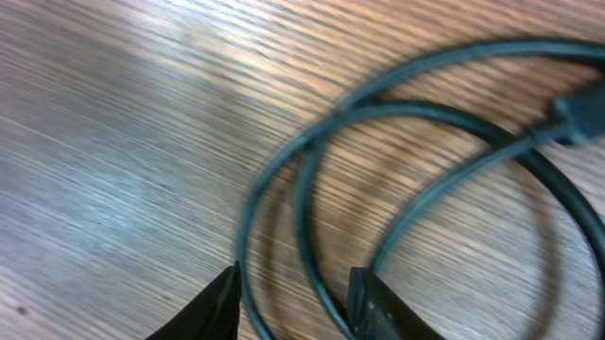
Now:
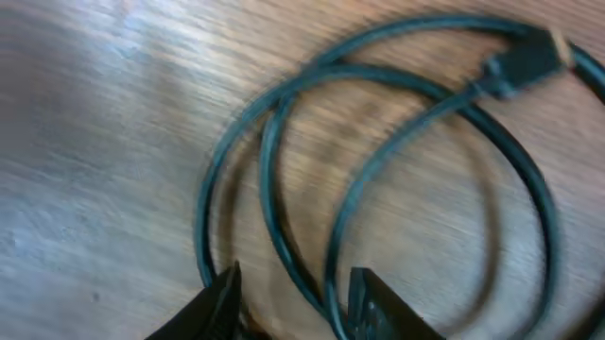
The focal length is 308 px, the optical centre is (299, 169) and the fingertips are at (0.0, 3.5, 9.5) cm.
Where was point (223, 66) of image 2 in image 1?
[284, 95]
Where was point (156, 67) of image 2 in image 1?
[219, 95]
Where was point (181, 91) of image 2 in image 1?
[243, 119]
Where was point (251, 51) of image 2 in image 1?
[314, 80]
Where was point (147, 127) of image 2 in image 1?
[209, 154]
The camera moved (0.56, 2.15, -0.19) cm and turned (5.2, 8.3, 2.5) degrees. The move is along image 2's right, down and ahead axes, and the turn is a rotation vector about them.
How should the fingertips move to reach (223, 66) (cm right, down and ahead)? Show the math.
Same point in image 1: (284, 95)
Lens distortion: small
Without the rotation = (284, 95) rotated by (-5.2, -8.3, -2.5) degrees = (237, 125)
Parallax in y = 125 - 66 = 59 px
Pixels from centre = 125 - 169 = -44 px
Depth = (focal length * move down - pixels from centre * move ahead) / parallax = (308 * 2.15 - (-44) * (-0.19)) / 59 = (662.2 - 8.36) / 59 = 653.84 / 59 = 11.1 cm
Right of the camera = (x - centre x) * depth / focal length = (223 - 299) * 11.1 / 308 = -2.7 cm
Down from the camera = (y - centre y) * depth / focal length = (66 - 169) * 11.1 / 308 = -3.7 cm
From the fingertips = (right, down, depth) - fingertips = (-2.7, -3.7, 11.1) - (0.0, 3.5, 9.5) = (-2.7, -7.2, 1.6) cm
Would the fingertips close on that exact spot? no
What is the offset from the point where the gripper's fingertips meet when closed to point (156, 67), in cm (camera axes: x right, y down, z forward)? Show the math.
Same point in image 1: (219, 95)
Lens distortion: small
Without the rotation = (219, 95) rotated by (-5.2, -8.3, -2.5) degrees = (168, 126)
Parallax in y = 126 - 67 = 59 px
Pixels from centre = 126 - 169 = -43 px
Depth = (focal length * move down - pixels from centre * move ahead) / parallax = (308 * 2.15 - (-43) * (-0.19)) / 59 = (662.2 - 8.17) / 59 = 654.03 / 59 = 11.1 cm
Right of the camera = (x - centre x) * depth / focal length = (156 - 299) * 11.1 / 308 = -5.2 cm
Down from the camera = (y - centre y) * depth / focal length = (67 - 169) * 11.1 / 308 = -3.7 cm
From the fingertips = (right, down, depth) - fingertips = (-5.2, -3.7, 11.1) - (0.0, 3.5, 9.5) = (-5.2, -7.2, 1.6) cm
Would the fingertips close on that exact spot? no
